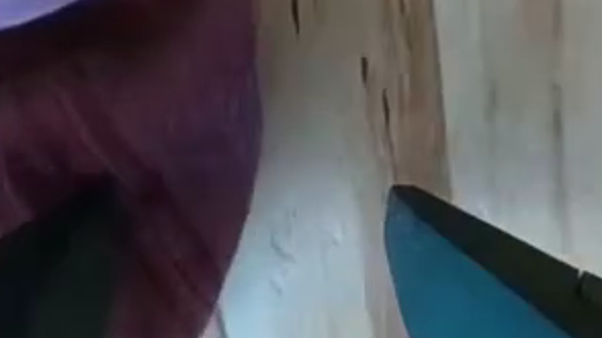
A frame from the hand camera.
pixel (367, 302) observed depth: 130 mm
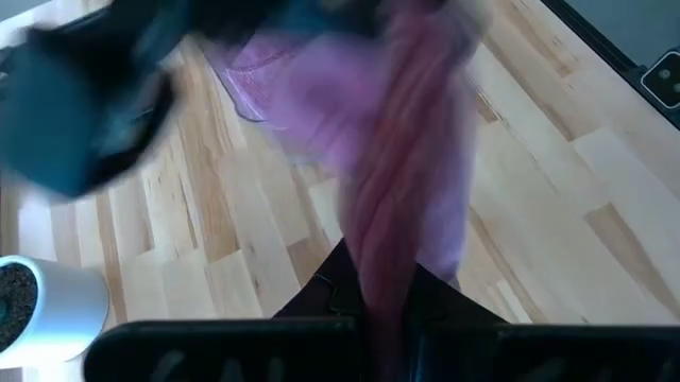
pixel (523, 193) observed depth: 341 mm
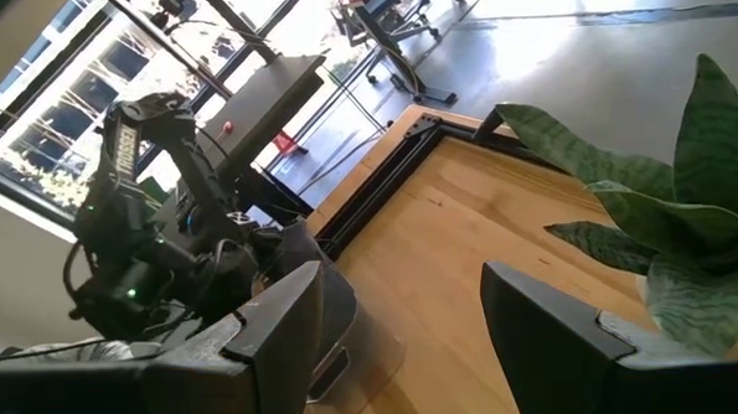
pixel (284, 88) observed depth: 1107 mm
